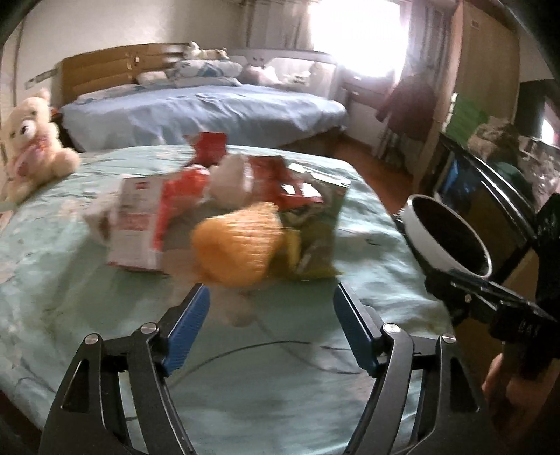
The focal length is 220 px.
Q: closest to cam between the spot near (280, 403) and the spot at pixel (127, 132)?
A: the spot near (280, 403)
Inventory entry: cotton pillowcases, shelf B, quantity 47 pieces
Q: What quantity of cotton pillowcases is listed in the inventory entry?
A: 47 pieces
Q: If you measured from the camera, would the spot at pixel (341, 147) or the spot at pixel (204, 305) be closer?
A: the spot at pixel (204, 305)
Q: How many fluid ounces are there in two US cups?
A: There are 16 US fluid ounces in two US cups.
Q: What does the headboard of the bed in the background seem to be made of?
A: Wood
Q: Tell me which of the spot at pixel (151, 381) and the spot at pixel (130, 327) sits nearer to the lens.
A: the spot at pixel (151, 381)
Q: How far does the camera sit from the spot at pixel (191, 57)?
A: 130.4 cm
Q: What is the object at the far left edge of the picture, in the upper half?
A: It is a light brown teddy bear.
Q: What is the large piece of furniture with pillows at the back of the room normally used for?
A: Sleeping
